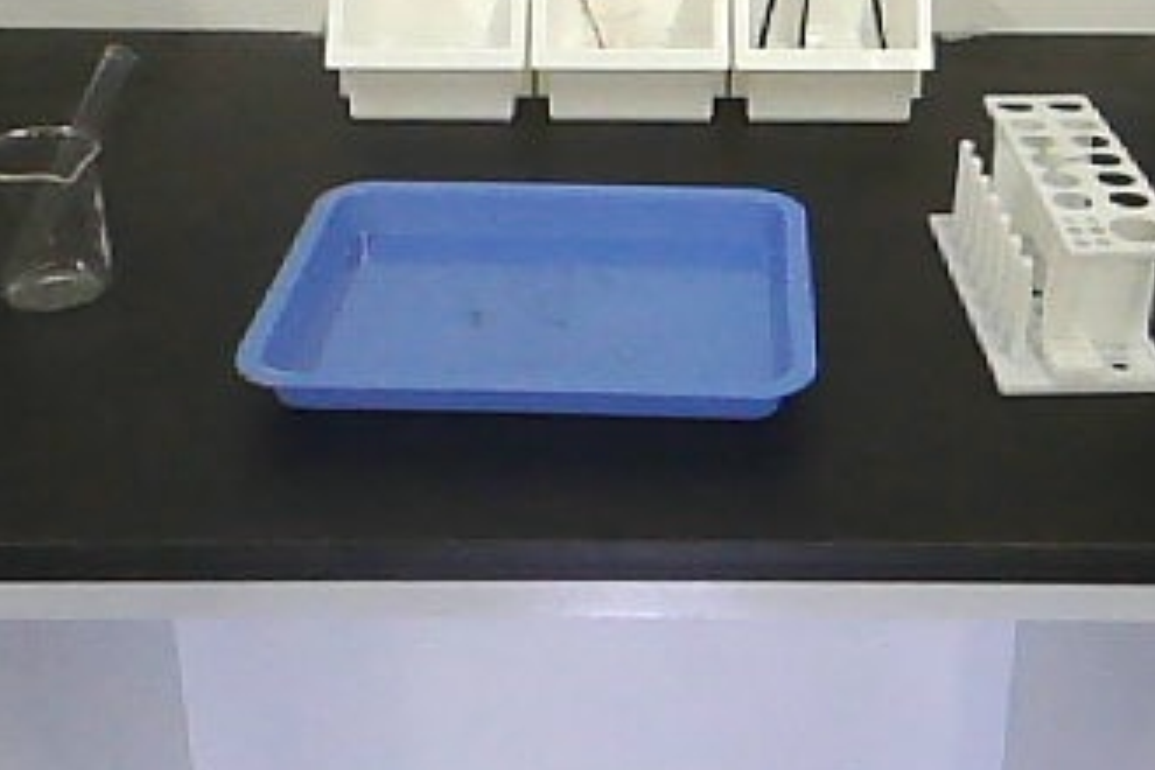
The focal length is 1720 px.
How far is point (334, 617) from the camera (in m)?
1.404
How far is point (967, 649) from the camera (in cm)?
141.1
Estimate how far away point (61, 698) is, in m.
1.093
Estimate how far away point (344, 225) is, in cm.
116.6
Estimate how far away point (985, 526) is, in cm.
91.1
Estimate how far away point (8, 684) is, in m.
1.010
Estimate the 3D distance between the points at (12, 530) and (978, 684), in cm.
81.5
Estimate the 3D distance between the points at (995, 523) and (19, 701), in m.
0.580
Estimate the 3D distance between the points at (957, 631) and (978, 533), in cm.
51.9
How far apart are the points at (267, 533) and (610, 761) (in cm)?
62.4
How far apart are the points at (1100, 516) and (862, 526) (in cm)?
12.6
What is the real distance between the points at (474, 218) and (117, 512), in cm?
36.6
